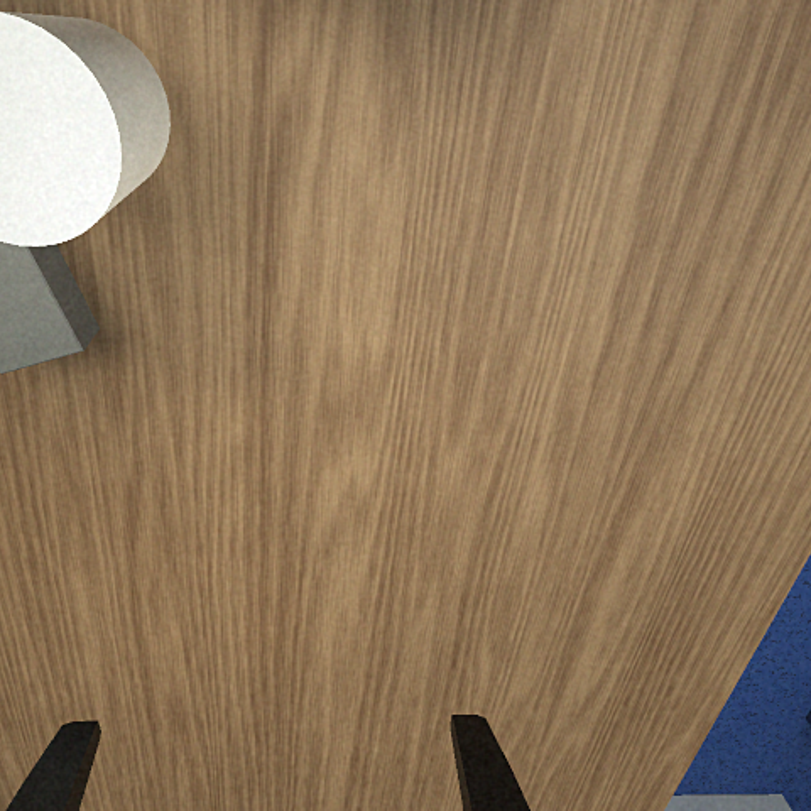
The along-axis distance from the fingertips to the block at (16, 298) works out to 9.3 cm.
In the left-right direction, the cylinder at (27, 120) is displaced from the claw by 4.7 cm to the left.
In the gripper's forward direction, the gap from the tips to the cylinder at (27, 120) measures 5.9 cm.
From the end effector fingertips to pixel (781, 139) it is 20.5 cm.
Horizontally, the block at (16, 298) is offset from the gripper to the left.
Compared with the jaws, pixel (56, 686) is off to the left.
